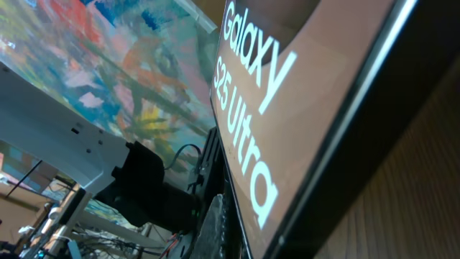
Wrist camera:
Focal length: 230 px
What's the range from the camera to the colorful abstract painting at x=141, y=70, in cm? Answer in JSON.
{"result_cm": 95.2}
